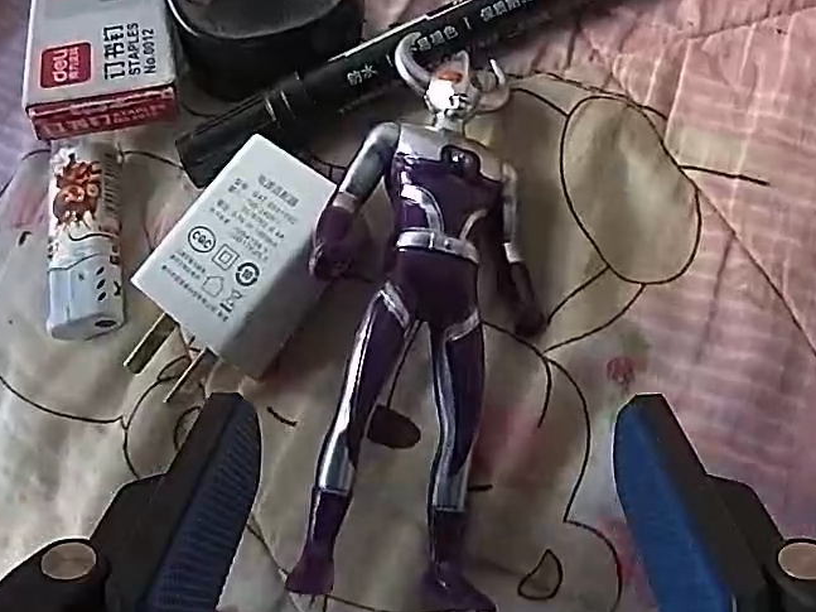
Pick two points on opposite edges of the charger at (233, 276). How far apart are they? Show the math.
Real size: about 3.3 cm
Edges: (169, 232), (299, 321)
Size in the image = sqrt((299 - 169)^2 + (321 - 232)^2) = 158 px
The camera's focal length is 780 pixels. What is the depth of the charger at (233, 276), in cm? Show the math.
Depth = focal length * real size / size in the image = 780 * 3.3 / 158 = 16.3 cm
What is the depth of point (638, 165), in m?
0.168
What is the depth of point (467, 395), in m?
0.143
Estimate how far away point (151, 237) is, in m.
0.177
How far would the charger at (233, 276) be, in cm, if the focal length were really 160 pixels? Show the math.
Depth = focal length * real size / size in the image = 160 * 3.3 / 158 = 3.3 cm
